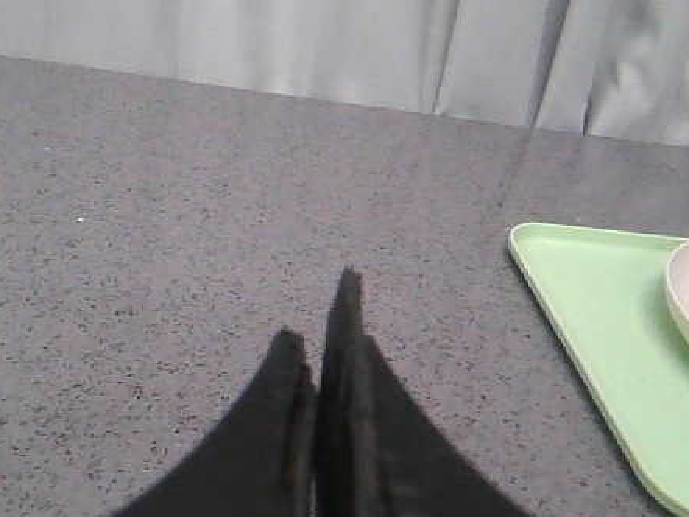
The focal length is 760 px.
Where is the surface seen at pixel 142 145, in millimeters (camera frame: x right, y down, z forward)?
(-160, -90, 602)

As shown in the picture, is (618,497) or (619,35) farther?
(619,35)

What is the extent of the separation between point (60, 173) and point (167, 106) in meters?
0.165

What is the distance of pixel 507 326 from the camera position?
477 millimetres

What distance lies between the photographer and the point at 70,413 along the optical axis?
352 mm

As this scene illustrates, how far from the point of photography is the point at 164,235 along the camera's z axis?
49.2 cm

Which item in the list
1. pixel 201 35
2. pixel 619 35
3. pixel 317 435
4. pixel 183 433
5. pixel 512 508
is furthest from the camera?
pixel 619 35

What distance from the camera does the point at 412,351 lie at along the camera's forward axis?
437 millimetres

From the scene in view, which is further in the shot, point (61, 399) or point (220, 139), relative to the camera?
point (220, 139)

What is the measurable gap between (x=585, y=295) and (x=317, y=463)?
449mm

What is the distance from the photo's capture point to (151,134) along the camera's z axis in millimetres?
621

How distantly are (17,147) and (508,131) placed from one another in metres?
0.471

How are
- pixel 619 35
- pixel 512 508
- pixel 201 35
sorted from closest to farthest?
pixel 512 508 → pixel 201 35 → pixel 619 35

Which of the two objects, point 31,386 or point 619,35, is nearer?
point 31,386

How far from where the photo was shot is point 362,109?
30.04 inches

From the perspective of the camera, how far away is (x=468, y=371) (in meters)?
0.432

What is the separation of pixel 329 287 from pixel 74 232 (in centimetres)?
16.3

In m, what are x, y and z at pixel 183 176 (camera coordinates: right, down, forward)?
(-0.121, -0.061, 0.568)

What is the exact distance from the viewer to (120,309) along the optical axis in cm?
42.1

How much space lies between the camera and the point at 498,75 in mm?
765

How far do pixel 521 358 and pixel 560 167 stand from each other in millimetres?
327

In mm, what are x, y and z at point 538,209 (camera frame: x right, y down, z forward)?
(161, -41, 635)

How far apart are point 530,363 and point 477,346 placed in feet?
0.102
